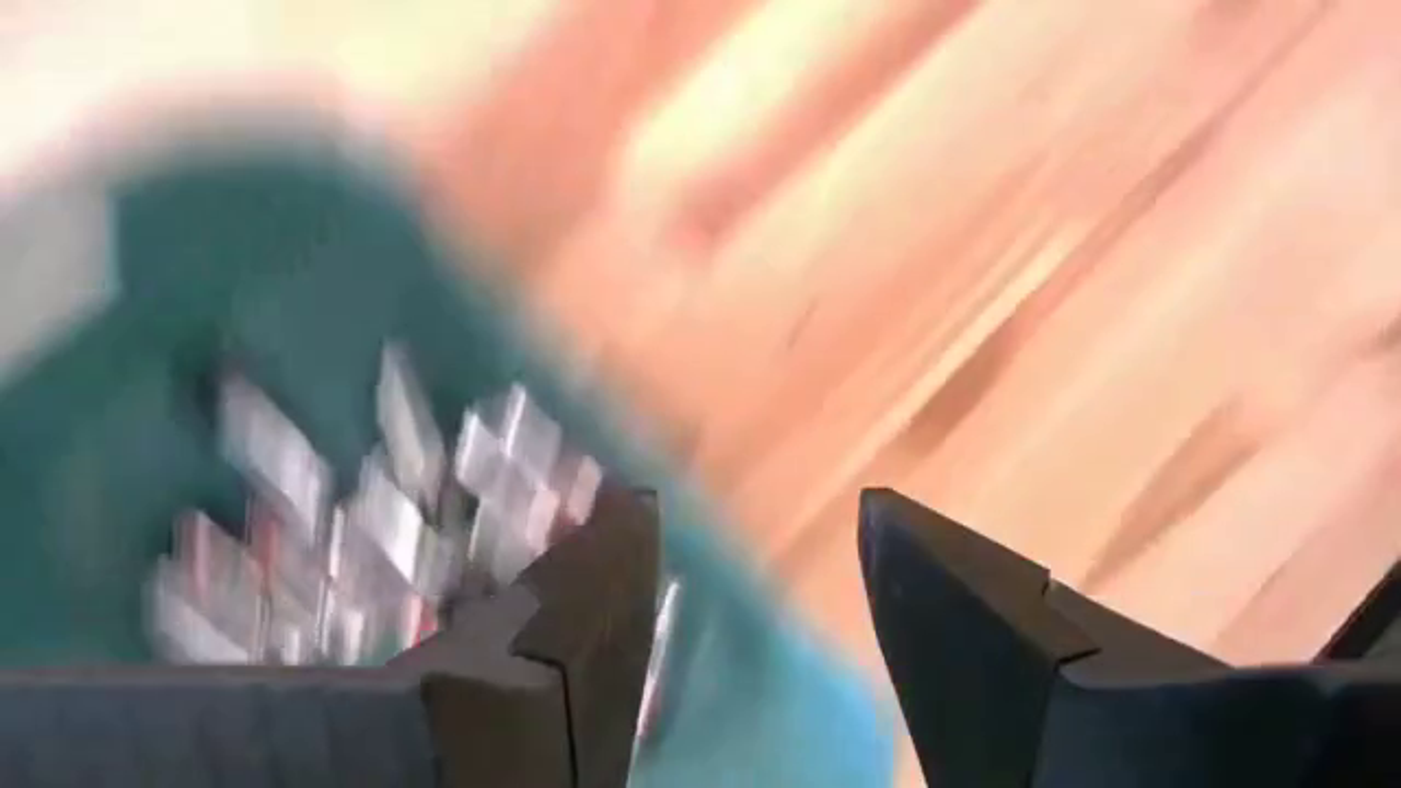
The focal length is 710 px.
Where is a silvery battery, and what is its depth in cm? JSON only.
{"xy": [270, 449], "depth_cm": 19.1}
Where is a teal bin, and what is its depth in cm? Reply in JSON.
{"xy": [285, 265], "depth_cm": 18.7}
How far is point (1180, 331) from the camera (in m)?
0.268
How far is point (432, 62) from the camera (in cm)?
19.0
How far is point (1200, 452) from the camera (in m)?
0.279
